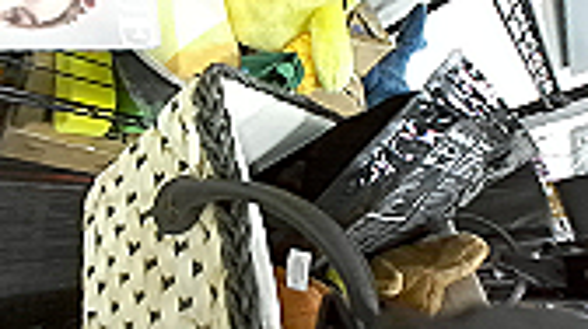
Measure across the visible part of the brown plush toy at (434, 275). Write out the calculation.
Physical size ≈ 5.2 cm
Edges: (427, 243), (440, 298)
Size in pixels = √((440 - 427)² + (298 - 243)²) = 57 px
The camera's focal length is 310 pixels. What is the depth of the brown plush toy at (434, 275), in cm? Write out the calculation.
Depth = focal length · physical size / size in pixels = 310 · 5.2 / 57 = 28.3 cm
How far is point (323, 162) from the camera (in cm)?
25.4
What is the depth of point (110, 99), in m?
0.436
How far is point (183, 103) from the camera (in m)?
0.183
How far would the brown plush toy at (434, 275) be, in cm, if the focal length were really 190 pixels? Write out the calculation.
Depth = focal length · physical size / size in pixels = 190 · 5.2 / 57 = 17.3 cm
